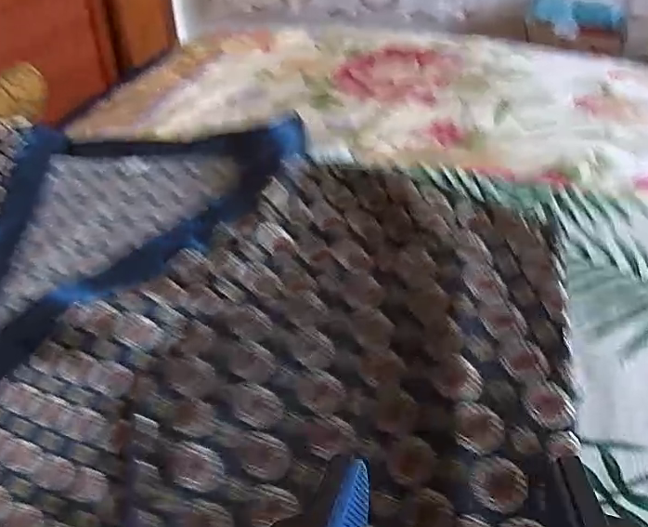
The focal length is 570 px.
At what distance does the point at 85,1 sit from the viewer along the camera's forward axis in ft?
4.006

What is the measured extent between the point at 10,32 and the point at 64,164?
92.6cm

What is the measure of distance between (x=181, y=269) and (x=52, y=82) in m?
1.149

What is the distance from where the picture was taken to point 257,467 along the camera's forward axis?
183mm

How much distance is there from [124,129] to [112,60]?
479mm

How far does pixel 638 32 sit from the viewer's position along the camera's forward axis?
1653 millimetres

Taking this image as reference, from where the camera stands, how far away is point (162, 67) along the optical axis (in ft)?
4.148

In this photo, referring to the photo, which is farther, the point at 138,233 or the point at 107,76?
the point at 107,76

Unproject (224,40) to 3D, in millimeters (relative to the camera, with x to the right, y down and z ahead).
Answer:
(-267, -548, 1378)

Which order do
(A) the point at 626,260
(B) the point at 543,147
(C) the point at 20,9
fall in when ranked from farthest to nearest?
(C) the point at 20,9
(B) the point at 543,147
(A) the point at 626,260

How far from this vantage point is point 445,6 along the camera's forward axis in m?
1.899

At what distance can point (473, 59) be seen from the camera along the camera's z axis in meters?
1.183

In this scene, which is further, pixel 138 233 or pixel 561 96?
pixel 561 96

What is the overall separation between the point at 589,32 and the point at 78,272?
169.8 cm

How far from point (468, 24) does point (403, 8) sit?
0.239m

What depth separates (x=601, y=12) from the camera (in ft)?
5.231

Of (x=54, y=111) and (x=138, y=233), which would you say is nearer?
(x=138, y=233)

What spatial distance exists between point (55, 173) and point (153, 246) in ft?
0.440

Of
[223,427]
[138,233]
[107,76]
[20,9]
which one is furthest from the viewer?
[107,76]

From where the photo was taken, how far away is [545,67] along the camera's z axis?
3.742 feet

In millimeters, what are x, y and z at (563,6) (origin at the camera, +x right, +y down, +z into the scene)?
(700, -837, 1627)

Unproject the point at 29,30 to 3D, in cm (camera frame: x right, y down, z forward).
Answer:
(-65.7, -50.4, 108.3)

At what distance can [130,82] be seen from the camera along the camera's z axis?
1211 millimetres
